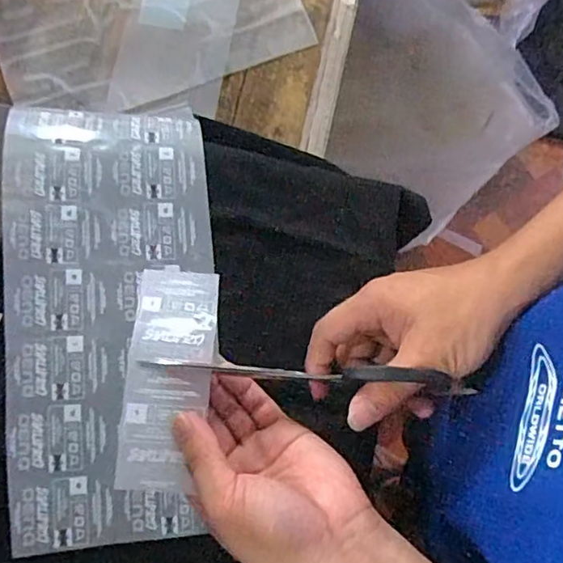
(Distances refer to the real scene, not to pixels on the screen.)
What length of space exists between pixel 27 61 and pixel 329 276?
43.3 centimetres

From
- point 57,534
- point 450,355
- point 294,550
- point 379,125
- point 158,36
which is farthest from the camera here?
point 379,125

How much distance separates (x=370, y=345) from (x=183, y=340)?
121 millimetres

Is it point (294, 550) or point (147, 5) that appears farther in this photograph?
point (147, 5)

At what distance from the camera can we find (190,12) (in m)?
0.649

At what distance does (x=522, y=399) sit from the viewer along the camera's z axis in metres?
0.322

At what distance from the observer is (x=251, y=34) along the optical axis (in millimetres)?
644

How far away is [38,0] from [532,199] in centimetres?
118.9

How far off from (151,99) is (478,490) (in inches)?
19.73

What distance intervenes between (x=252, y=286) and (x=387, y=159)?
56.3 cm

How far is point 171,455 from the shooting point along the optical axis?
0.329 m

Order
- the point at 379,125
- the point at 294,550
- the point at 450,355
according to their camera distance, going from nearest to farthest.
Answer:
the point at 294,550, the point at 450,355, the point at 379,125

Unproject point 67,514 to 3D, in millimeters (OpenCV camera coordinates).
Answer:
(-147, 160, 394)

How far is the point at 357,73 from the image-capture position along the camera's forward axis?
104.4cm

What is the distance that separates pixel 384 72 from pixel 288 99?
0.486 meters

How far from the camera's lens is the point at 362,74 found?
3.428 feet

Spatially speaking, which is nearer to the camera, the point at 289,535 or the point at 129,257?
the point at 289,535

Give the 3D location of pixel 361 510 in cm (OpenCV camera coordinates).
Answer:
(4.3, 12.4, 30.7)

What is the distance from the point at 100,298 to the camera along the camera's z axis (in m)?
0.425

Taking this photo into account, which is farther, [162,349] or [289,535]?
[162,349]

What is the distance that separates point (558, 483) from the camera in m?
0.274

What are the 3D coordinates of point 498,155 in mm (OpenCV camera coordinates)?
(333, -193, 870)

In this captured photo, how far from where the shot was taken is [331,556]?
28.5cm
